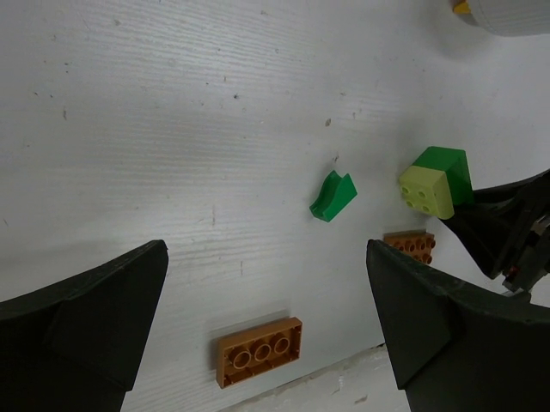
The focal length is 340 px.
- straight-line distance the yellow-green lego at (x=424, y=186) to the orange-brown lego at (x=251, y=352) (m): 0.182
- measured depth of the yellow-green lego at (x=424, y=186) (m): 0.267
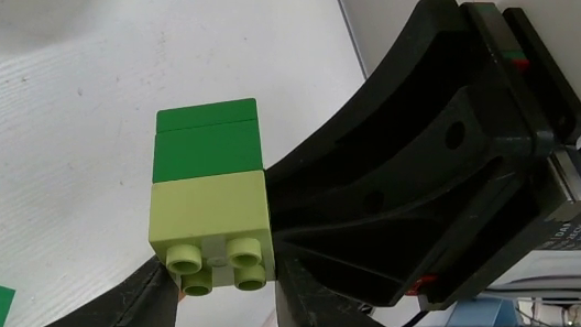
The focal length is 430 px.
- measured depth of the yellow-green lego at (x=210, y=222) (m): 0.112
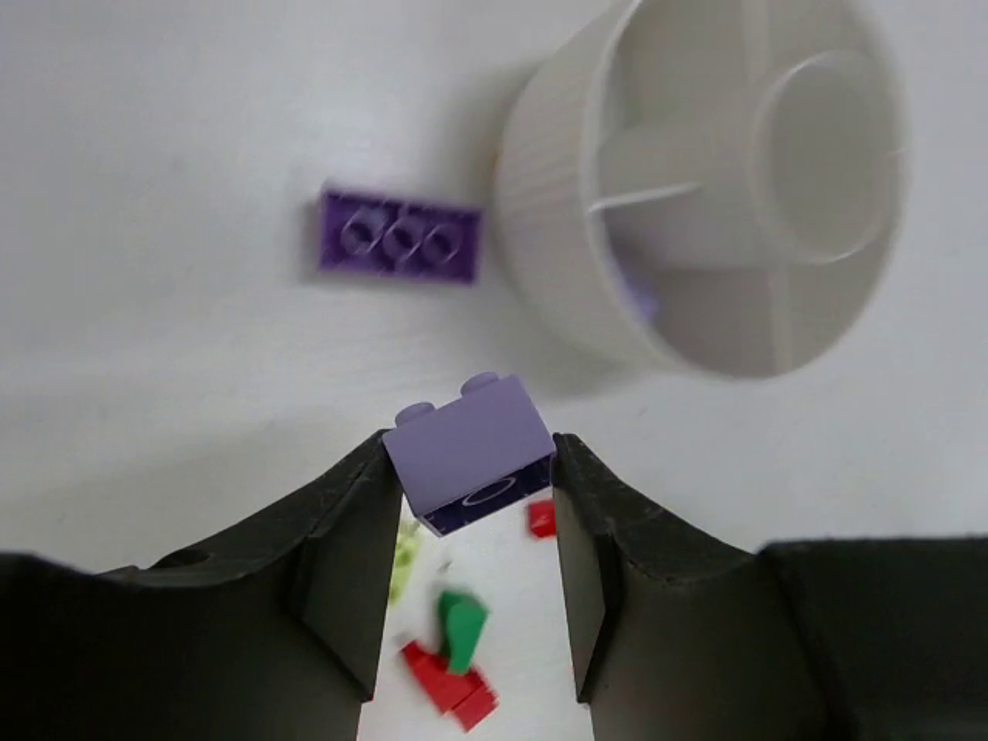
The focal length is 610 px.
- measured depth of the red lego at (x=541, y=510) (m): 0.289
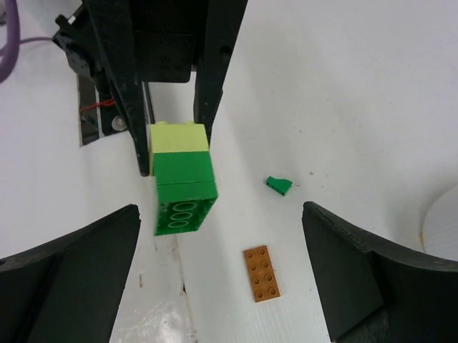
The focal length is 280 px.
- measured depth of the green brick at (x=175, y=168) (m): 0.155
